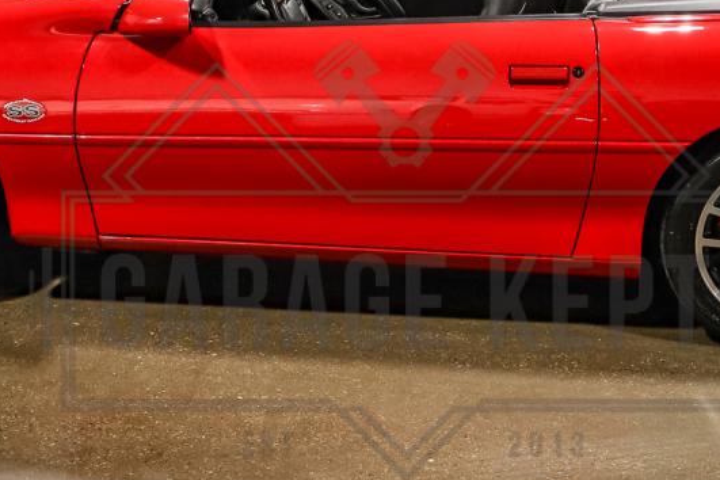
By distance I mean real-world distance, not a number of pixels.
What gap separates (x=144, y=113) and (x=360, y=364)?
867 millimetres

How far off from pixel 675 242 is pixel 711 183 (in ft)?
0.60

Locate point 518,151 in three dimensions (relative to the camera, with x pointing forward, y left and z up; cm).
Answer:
(347, -41, 23)

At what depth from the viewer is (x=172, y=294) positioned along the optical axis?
4038 millimetres

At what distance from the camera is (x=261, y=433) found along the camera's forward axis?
126 inches

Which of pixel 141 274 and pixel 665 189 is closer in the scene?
pixel 665 189

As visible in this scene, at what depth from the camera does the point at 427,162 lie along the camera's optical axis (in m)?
3.51

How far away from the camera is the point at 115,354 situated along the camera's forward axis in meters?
3.64

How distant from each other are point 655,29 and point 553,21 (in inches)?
10.4

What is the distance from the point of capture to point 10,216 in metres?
3.75

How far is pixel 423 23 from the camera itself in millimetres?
3536

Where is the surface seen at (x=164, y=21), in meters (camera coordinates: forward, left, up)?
(3.54, 0.51, 0.57)

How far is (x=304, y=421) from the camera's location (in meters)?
3.26

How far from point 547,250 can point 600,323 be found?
406 mm

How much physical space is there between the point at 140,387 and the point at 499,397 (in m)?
0.90

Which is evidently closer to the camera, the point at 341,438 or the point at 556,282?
the point at 341,438

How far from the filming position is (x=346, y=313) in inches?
154

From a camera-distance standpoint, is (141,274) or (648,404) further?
(141,274)

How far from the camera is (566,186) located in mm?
3499

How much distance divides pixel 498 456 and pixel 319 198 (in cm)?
88

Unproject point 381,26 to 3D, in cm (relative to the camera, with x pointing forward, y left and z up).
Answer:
(356, -6, 56)
